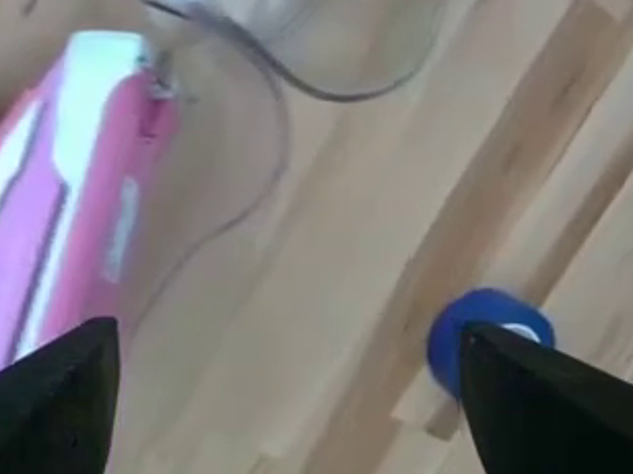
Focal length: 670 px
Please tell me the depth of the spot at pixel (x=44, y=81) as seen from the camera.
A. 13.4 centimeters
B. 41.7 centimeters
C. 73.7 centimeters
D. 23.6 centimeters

D. 23.6 centimeters

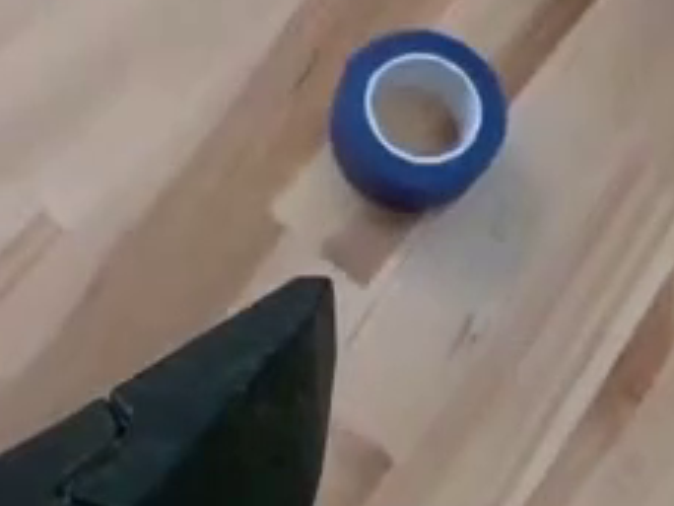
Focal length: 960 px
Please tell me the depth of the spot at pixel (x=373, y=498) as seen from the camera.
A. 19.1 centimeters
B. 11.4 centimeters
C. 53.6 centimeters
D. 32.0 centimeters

D. 32.0 centimeters

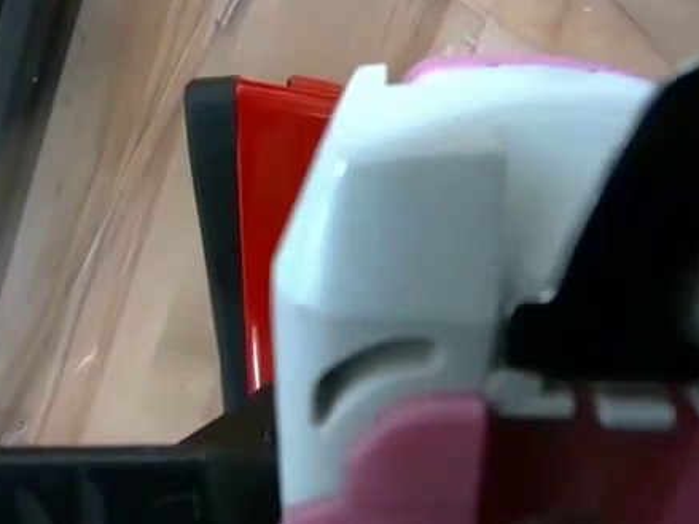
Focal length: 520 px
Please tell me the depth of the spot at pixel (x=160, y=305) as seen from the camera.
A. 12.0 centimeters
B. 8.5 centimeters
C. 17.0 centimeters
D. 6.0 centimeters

C. 17.0 centimeters

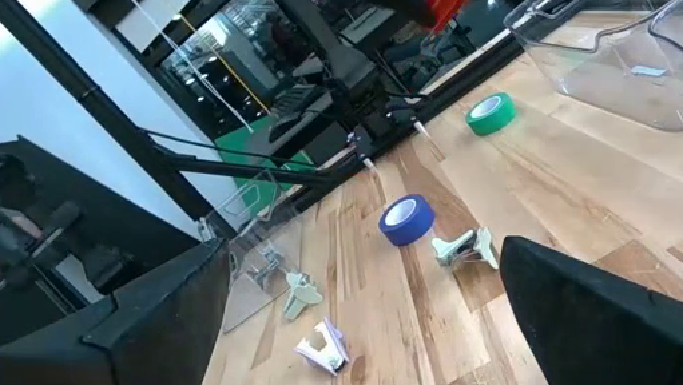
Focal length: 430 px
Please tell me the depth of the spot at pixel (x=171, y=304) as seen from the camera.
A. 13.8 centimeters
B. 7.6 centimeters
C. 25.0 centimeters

B. 7.6 centimeters

